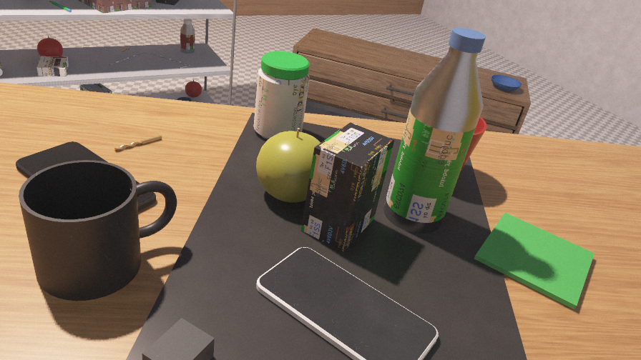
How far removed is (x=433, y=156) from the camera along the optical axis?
1.609 feet

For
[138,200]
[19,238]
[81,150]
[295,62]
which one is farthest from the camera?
[295,62]

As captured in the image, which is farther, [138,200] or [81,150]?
[81,150]

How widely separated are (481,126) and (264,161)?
277 mm

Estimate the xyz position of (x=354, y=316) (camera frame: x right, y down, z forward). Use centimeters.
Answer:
(2.8, 11.3, 42.2)

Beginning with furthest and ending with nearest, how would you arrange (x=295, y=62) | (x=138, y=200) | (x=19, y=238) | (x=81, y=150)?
(x=295, y=62) > (x=81, y=150) > (x=138, y=200) > (x=19, y=238)

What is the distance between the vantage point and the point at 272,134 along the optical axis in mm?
648

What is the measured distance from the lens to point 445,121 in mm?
470

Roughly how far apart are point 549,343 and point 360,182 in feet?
0.71

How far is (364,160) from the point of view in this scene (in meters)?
0.46

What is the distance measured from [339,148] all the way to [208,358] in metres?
0.21

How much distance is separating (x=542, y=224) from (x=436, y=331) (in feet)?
0.82

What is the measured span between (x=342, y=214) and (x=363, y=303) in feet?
0.29

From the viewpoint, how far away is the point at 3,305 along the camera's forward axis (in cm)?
39.3

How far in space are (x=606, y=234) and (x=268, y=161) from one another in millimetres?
405

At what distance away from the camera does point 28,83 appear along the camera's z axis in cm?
152.0

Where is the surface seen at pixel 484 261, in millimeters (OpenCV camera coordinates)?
(166, 83, 515)

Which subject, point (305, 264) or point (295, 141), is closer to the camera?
point (305, 264)

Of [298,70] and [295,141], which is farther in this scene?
[298,70]

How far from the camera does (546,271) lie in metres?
0.51

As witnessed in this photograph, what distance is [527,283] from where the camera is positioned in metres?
0.50

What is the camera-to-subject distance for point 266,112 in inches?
25.02

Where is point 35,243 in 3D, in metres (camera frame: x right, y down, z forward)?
(-0.213, 0.047, 0.382)
